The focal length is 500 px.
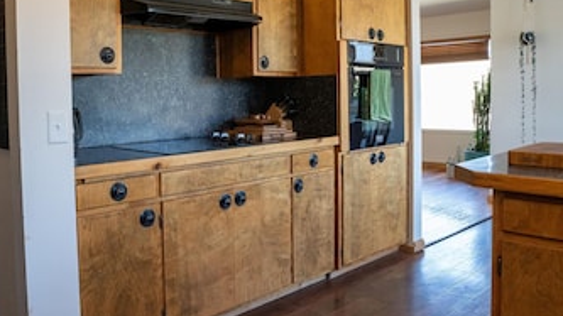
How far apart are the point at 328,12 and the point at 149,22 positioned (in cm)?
109

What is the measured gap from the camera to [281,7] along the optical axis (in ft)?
10.0

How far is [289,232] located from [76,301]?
4.12 ft

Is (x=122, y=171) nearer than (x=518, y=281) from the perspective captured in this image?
No

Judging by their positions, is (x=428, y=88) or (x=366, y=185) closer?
(x=366, y=185)

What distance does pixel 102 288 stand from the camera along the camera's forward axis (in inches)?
79.7

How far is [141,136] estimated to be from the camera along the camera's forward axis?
2794 millimetres

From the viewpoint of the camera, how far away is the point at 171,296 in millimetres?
2267

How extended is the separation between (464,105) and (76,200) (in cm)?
677

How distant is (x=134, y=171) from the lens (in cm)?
207

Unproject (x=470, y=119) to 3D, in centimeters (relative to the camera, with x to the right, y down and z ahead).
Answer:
(271, -59, 763)

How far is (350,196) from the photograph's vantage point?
3240 mm

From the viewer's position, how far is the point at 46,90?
1.77m

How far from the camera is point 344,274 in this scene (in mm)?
3327

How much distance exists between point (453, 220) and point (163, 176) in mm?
3302

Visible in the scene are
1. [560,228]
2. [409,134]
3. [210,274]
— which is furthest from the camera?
[409,134]

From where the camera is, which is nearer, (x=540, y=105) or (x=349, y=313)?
(x=349, y=313)

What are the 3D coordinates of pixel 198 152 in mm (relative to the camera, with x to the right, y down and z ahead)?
(-395, -27, 2328)

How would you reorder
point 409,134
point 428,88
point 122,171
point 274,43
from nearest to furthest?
point 122,171 < point 274,43 < point 409,134 < point 428,88

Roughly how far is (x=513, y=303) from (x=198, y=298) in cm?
137

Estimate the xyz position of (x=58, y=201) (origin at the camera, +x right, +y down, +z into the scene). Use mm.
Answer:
(-846, 166, 1831)

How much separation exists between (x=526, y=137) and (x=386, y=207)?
261 cm

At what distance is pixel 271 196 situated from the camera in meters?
2.71
